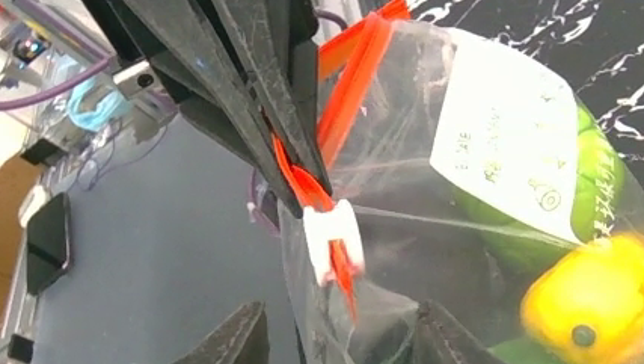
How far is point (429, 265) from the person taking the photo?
0.20 m

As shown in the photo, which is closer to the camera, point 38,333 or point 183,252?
point 183,252

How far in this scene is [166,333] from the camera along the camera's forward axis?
618 mm

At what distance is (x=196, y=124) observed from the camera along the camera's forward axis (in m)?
0.23

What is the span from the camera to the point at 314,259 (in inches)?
7.15

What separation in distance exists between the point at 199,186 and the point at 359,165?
0.54 meters

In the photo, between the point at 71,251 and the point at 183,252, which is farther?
the point at 71,251

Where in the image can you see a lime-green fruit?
[530, 243]

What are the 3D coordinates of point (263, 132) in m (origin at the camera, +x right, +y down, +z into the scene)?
(-0.016, -0.014, 0.187)

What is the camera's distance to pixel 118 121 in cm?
93.1

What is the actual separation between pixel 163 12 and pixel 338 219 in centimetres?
7.5

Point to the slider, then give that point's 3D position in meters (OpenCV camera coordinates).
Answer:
(329, 234), at (0.002, 0.015, 0.183)

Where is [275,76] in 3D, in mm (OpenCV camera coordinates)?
(-13, -29, 186)

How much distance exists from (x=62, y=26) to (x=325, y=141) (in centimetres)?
63.7

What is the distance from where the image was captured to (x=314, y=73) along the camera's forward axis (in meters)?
0.22

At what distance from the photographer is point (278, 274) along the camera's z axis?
562 mm

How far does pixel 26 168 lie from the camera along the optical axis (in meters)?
1.14

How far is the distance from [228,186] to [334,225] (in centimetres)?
50.7

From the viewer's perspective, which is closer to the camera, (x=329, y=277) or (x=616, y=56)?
(x=329, y=277)
